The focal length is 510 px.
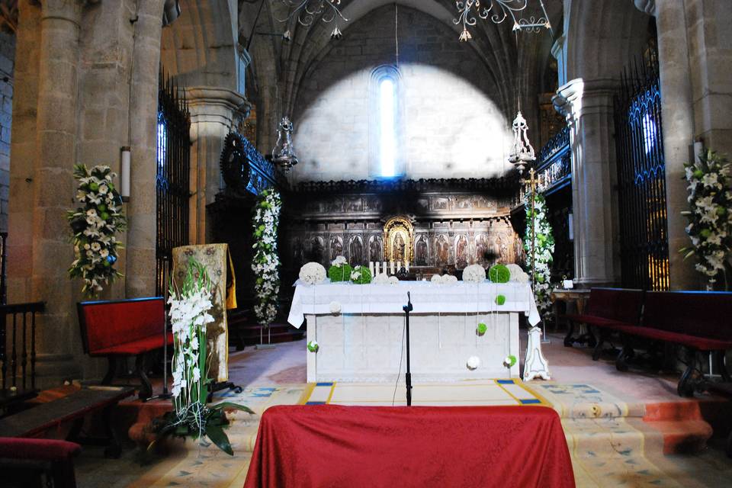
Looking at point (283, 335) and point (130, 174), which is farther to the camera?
point (283, 335)

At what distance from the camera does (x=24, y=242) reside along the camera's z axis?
572 cm

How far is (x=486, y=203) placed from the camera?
1500cm

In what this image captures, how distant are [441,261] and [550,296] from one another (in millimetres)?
5267

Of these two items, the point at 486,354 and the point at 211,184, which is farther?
the point at 211,184

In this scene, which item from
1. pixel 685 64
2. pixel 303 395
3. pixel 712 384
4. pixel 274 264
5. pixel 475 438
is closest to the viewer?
pixel 475 438

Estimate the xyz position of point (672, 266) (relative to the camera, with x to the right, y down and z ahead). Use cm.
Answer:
(368, 27, 614)

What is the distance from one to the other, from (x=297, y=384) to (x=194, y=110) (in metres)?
6.49

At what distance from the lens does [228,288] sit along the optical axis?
16.1 ft

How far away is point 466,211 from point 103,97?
1073 cm

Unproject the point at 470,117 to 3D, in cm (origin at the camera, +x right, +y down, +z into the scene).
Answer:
(346, -416, 1686)

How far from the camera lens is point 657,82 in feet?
24.5

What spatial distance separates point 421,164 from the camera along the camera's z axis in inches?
661

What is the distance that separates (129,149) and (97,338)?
238cm

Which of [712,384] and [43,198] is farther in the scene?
[43,198]

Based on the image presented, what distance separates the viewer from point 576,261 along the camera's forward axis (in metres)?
9.65

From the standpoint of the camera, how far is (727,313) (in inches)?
195

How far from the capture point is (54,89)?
225 inches

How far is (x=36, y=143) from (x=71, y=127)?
0.41m

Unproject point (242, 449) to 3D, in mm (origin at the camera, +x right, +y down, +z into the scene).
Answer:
(-1022, 1696, 4215)

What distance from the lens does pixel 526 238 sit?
36.4 feet

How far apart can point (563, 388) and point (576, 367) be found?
1.39 meters

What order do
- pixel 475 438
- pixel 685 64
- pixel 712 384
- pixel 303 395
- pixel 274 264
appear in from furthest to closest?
pixel 274 264 → pixel 685 64 → pixel 303 395 → pixel 712 384 → pixel 475 438
